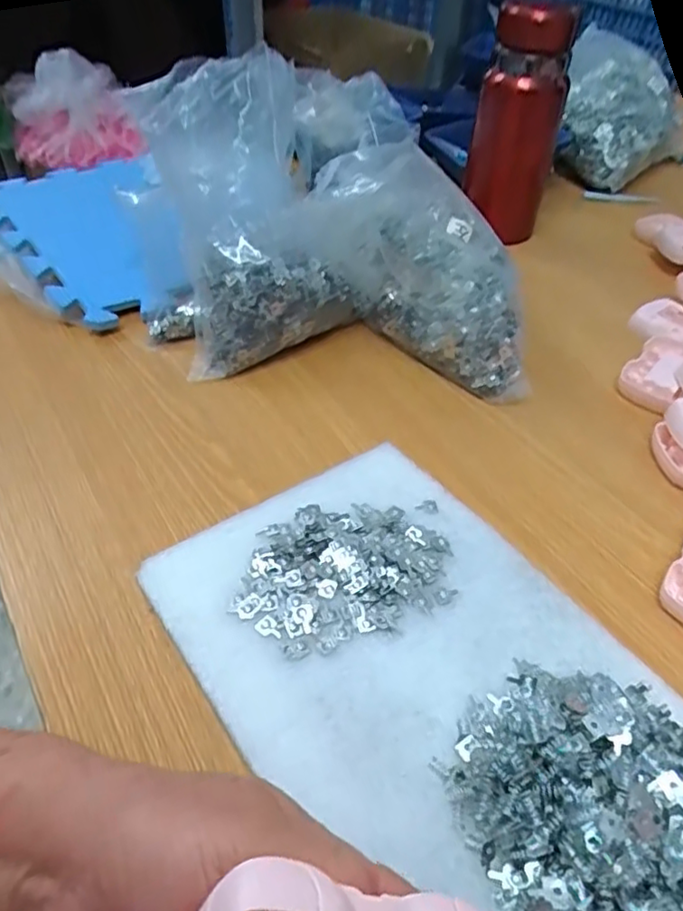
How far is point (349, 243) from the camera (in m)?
0.40
